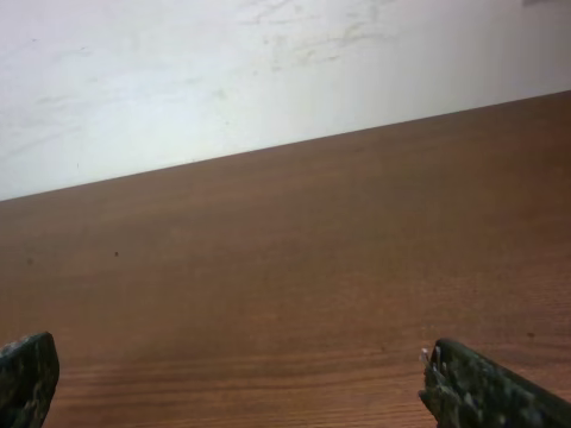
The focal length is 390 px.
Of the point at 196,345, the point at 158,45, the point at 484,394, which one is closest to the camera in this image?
the point at 484,394

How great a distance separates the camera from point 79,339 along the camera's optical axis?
0.328 m

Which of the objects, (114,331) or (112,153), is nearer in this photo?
(114,331)

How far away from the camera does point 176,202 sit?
513 millimetres

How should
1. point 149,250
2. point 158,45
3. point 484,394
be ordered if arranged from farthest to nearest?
1. point 158,45
2. point 149,250
3. point 484,394

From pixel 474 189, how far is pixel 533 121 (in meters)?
0.187

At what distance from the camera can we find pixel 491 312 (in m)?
0.292

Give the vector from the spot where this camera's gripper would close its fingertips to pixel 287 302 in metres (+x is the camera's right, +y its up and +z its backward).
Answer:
(0.011, -0.041, -0.236)

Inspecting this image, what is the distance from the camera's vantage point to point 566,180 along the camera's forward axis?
1.355ft

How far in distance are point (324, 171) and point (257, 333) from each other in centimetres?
26.6

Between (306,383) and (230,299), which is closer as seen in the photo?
(306,383)

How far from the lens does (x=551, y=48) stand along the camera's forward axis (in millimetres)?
568

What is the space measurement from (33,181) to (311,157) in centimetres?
47.5

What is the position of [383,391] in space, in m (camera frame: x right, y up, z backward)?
(0.062, -0.114, -0.253)

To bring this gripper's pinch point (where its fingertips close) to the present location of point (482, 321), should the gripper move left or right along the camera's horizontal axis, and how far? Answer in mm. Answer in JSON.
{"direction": "right", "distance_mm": 148}

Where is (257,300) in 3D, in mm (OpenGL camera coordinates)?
(-25, -75, -337)

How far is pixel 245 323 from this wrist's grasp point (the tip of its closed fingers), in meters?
0.230

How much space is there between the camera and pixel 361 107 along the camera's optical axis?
0.594 metres

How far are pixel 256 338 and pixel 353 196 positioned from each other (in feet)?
0.702

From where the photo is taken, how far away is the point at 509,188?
16.33 inches

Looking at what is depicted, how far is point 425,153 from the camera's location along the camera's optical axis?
0.507 meters

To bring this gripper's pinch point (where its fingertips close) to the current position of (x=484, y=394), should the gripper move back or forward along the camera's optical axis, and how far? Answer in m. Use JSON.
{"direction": "back", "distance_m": 0.017}

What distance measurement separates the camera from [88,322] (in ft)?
1.132

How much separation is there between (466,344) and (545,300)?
0.072 metres

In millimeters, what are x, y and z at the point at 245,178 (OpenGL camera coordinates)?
(-57, 49, -536)

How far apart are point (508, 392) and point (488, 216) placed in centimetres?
34.7

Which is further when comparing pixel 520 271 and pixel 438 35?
pixel 438 35
